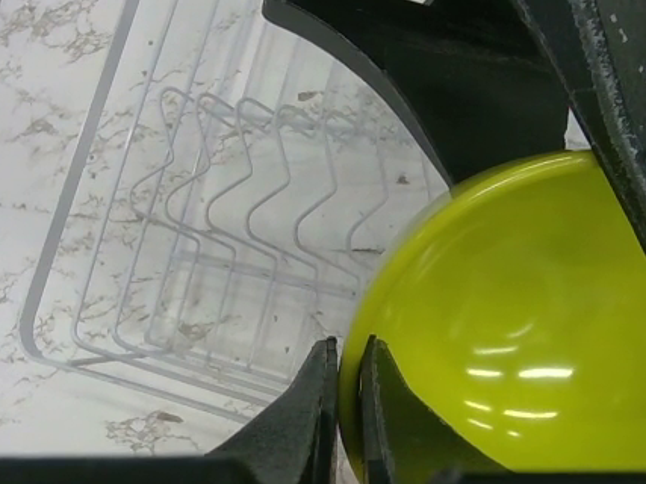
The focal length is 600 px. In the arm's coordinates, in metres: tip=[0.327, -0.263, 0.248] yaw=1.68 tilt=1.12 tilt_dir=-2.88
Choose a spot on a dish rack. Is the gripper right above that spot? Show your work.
Dish rack: at (244, 183)
Spot straight below the gripper: (466, 385)
Gap right in the picture ≈ -0.154 m
Gap up in the picture ≈ 0.147 m
Picture right, in the arm's axes = (cos(yaw), sin(yaw)) = (cos(1.68), sin(1.68)) = (-0.109, 0.994)
Picture up, in the arm's axes = (-sin(yaw), cos(yaw)) = (-0.994, -0.109)
Move = gap right × picture right + gap up × picture up = -0.154 × (-0.109, 0.994) + 0.147 × (-0.994, -0.109) = (-0.129, -0.169) m
Target = tip + move = (0.327, -0.263) + (-0.129, -0.169) = (0.198, -0.432) m
Length of the move = √((-0.129)² + (-0.169)²) = 0.213 m
Lined up (within 0.02 m)? 0.213 ≥ 0.02, so no
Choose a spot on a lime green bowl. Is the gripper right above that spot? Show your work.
Lime green bowl: at (528, 324)
Spot straight below the gripper: (466, 385)
Gap right in the picture ≈ 0.042 m
Gap up in the picture ≈ 0.010 m
Picture right, in the arm's axes = (cos(yaw), sin(yaw)) = (cos(1.68), sin(1.68)) = (-0.109, 0.994)
Picture up, in the arm's axes = (-sin(yaw), cos(yaw)) = (-0.994, -0.109)
Move = gap right × picture right + gap up × picture up = 0.042 × (-0.109, 0.994) + 0.010 × (-0.994, -0.109) = (-0.015, 0.041) m
Target = tip + move = (0.327, -0.263) + (-0.015, 0.041) = (0.312, -0.222) m
Length of the move = √((-0.015)² + 0.041²) = 0.044 m
Lined up (within 0.02 m)? 0.044 ≥ 0.02, so no
